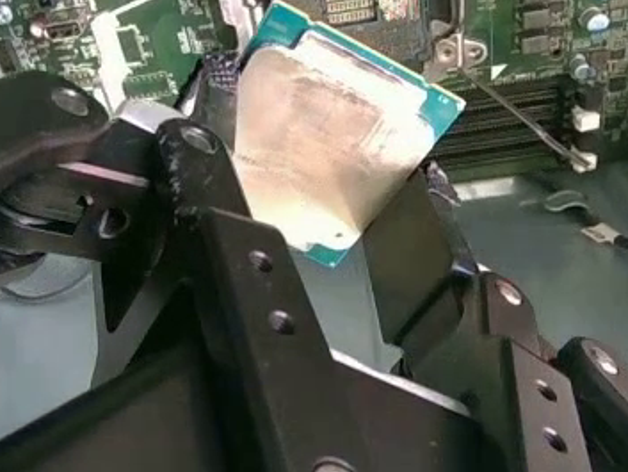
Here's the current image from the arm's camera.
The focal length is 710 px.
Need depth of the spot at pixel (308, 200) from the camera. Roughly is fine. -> About 154 mm
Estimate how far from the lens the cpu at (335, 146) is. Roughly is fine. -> About 145 mm
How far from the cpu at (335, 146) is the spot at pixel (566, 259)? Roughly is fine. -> About 171 mm
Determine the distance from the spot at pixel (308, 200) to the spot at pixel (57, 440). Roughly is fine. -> About 98 mm
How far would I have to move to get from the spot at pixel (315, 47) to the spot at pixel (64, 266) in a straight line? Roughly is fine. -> About 226 mm
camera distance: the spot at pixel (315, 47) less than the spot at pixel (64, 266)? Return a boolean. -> True
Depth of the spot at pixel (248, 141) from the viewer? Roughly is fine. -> About 144 mm
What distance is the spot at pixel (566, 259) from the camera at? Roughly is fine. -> About 285 mm
